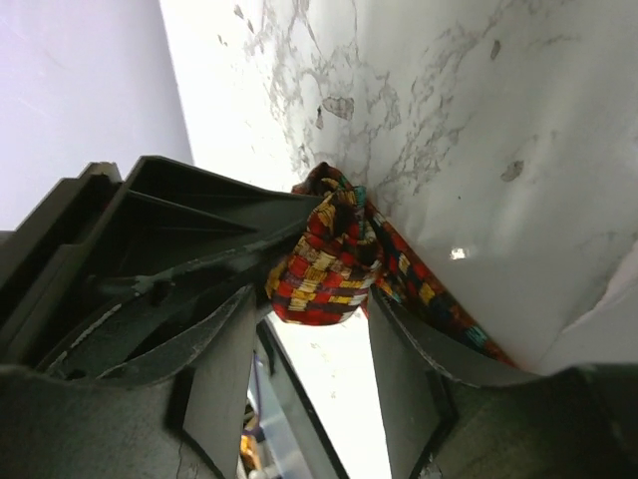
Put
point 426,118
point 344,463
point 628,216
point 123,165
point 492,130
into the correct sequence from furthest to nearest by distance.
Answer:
point 123,165, point 344,463, point 426,118, point 492,130, point 628,216

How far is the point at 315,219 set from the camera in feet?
0.477

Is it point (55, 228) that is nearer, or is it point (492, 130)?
point (492, 130)

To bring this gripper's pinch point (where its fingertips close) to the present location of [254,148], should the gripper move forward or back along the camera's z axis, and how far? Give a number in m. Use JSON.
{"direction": "forward", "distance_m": 0.142}

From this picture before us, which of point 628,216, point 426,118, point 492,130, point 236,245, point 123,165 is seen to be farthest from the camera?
point 123,165

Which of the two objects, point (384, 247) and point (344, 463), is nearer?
point (384, 247)

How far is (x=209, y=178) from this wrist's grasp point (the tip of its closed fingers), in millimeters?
64

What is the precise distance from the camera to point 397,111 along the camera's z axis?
12.6cm

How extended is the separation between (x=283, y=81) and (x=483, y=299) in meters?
0.151

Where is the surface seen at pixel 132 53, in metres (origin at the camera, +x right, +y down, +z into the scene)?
(-0.269, -0.272, 0.561)

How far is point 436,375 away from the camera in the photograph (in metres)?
0.069

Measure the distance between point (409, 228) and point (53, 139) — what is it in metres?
0.647

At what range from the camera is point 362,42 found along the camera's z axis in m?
0.132

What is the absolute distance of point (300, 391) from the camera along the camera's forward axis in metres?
0.402

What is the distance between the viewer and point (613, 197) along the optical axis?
7.4 cm

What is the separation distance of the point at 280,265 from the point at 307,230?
0.056ft

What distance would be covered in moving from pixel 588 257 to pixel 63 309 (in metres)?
0.129

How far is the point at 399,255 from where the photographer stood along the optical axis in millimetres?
143

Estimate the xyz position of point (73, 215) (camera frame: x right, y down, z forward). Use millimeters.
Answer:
(-85, -9, 134)

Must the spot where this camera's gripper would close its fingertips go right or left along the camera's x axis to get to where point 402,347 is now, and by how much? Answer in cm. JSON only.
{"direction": "right", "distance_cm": 2.2}

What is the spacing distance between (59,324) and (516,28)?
0.429 ft

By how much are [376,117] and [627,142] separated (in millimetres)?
81

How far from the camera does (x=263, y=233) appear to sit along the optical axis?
15.0 centimetres

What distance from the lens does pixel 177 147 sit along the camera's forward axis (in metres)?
0.683

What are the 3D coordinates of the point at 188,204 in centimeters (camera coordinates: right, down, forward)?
(-5.3, -1.5, 16.0)

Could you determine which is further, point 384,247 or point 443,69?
point 384,247

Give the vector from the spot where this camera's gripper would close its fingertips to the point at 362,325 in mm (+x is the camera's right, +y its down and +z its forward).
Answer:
(26, 24, 55)
